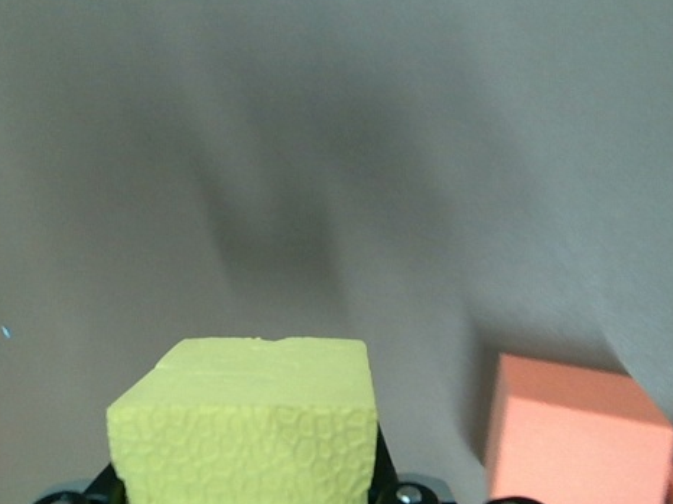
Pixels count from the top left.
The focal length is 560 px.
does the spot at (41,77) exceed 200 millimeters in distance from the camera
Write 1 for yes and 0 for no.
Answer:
1
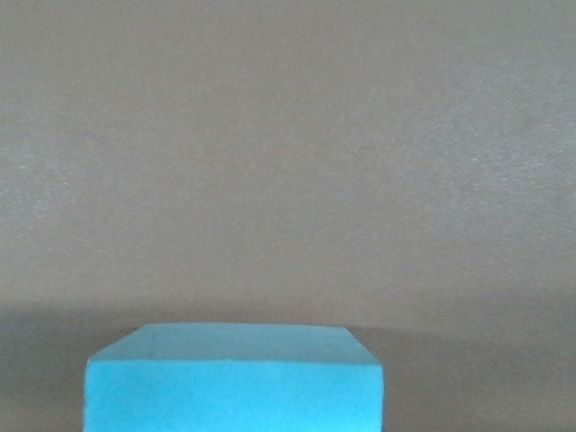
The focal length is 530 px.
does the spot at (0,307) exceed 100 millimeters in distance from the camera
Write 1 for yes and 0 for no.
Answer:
1
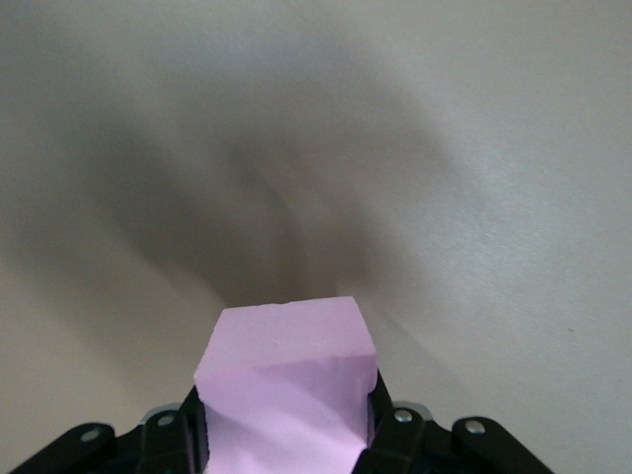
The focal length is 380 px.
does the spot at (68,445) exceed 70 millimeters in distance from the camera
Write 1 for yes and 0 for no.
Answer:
1
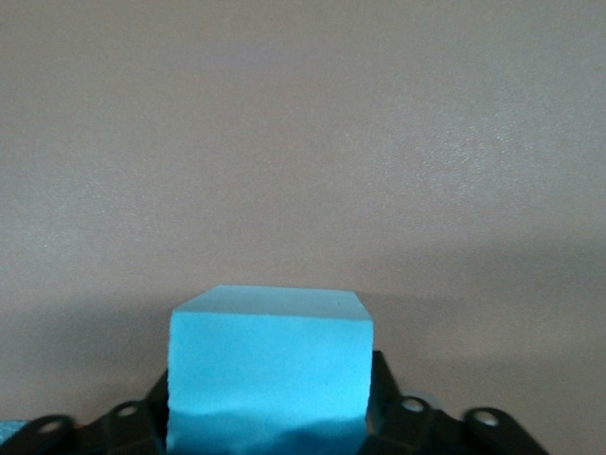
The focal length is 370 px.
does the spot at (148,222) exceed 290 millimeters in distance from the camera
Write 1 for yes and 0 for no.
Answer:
0
